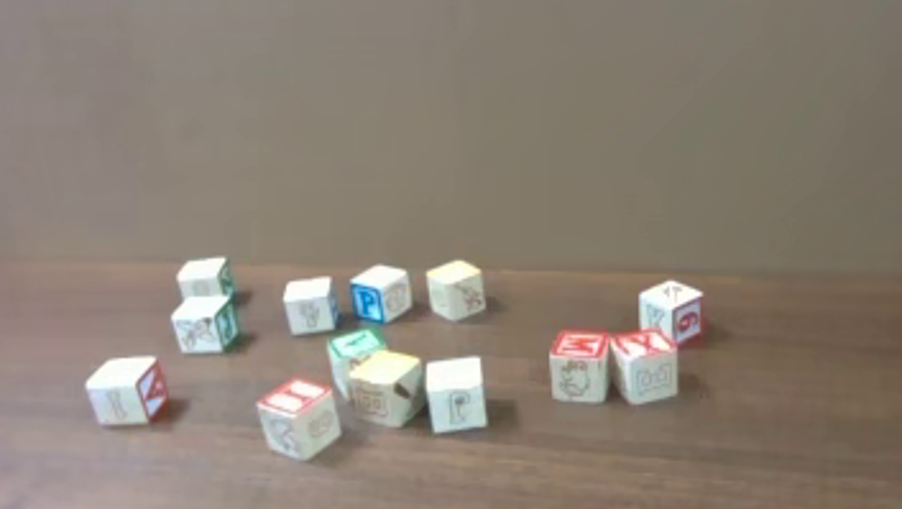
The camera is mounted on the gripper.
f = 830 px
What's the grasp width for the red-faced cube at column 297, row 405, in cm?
About 3.9 cm
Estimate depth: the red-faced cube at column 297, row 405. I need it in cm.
About 44.1 cm
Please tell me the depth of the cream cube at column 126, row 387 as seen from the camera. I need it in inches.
About 18.8 in
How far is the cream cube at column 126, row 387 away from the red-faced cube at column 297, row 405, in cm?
About 11.8 cm
